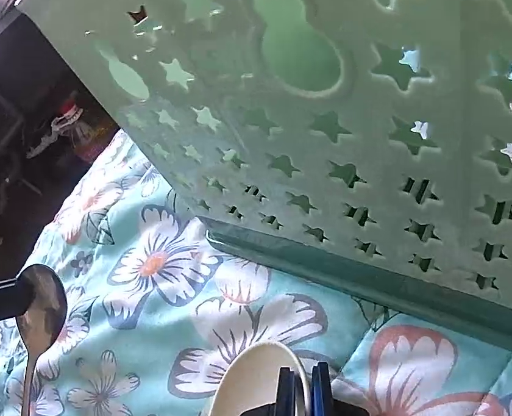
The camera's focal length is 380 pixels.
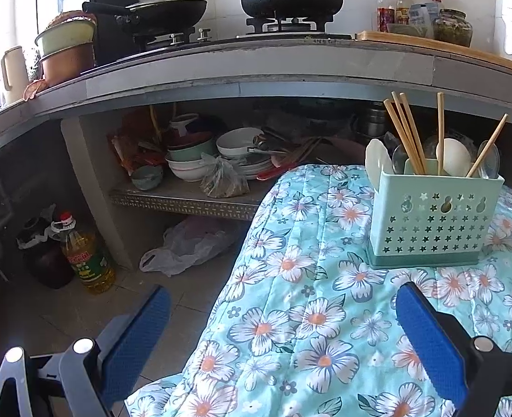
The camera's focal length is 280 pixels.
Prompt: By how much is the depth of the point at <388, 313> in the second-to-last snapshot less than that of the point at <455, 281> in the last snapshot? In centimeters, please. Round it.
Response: 18 cm

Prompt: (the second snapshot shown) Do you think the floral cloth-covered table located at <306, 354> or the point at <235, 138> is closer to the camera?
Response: the floral cloth-covered table located at <306, 354>

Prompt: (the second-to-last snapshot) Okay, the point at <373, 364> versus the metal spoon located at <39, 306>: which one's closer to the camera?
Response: the point at <373, 364>

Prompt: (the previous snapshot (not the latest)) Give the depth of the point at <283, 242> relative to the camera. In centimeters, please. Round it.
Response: 14 cm

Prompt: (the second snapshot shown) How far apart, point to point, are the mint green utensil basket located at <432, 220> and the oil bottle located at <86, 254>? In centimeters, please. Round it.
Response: 107 cm

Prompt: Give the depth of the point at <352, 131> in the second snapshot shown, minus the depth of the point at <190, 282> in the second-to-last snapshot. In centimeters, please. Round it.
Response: 74 cm

